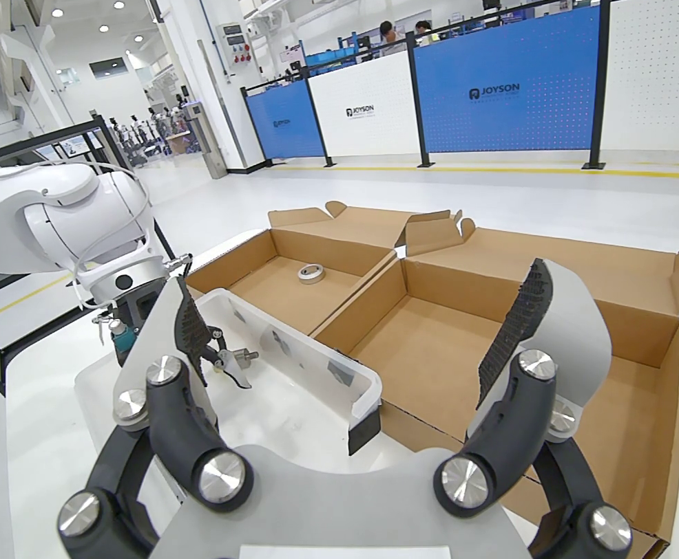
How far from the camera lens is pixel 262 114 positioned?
401.1 cm

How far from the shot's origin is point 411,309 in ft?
1.603

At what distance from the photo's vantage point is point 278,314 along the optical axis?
56.0 cm

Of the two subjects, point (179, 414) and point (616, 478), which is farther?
point (616, 478)

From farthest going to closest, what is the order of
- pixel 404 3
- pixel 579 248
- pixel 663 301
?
pixel 404 3
pixel 579 248
pixel 663 301

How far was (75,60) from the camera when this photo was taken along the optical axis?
4481 mm

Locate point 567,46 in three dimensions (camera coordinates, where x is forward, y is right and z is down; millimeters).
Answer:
(1910, 1512, -1553)

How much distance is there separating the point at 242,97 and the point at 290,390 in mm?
4447

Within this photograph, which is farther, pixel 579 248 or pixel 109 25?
pixel 109 25

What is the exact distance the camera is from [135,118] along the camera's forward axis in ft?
16.147

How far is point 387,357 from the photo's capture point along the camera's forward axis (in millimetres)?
427

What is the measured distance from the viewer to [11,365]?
0.636 m

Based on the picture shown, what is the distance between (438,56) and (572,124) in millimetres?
1168

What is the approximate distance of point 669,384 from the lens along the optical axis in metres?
0.263

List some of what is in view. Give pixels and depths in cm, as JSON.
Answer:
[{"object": "tray", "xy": [366, 382], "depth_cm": 29.3}]

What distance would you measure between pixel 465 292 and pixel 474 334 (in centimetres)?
5.7

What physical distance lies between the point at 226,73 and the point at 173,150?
1.743 metres

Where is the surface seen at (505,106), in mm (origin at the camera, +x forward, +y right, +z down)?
(2382, 1288, -1357)
